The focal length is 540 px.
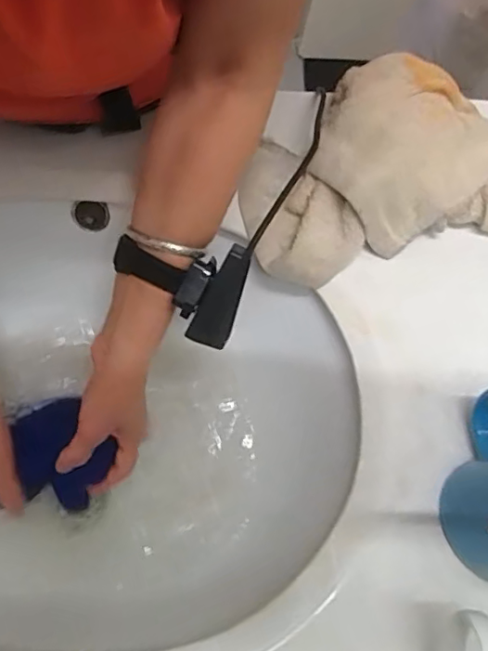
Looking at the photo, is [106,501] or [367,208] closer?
[367,208]

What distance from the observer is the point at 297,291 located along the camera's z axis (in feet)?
1.603

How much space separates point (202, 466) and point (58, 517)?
139mm

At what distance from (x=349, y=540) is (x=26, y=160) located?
0.406 m

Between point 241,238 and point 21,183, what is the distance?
208 millimetres

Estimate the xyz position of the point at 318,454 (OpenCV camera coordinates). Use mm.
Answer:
(60, 107, 480)

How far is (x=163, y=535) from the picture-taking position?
50.9 centimetres

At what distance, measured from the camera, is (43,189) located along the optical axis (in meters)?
0.474

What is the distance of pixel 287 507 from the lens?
1.604 ft

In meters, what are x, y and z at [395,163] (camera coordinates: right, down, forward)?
(0.116, -0.126, 0.427)

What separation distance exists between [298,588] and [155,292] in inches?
8.60

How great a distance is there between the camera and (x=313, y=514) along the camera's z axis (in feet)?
1.556

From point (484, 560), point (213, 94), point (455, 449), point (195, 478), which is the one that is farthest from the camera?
point (195, 478)

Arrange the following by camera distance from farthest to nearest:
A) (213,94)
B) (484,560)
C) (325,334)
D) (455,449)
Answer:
(325,334) → (455,449) → (484,560) → (213,94)

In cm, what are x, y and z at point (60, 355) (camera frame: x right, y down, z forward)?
(-19.2, 3.0, 54.9)

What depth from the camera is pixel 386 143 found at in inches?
16.76

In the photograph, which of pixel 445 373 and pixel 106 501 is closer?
pixel 445 373

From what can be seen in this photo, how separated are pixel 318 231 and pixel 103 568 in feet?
1.143

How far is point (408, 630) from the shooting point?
1.233 ft

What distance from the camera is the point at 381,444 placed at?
1.383 feet

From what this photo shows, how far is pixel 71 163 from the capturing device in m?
0.471

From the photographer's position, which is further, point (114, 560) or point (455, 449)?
point (114, 560)

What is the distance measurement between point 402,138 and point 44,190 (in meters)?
0.310
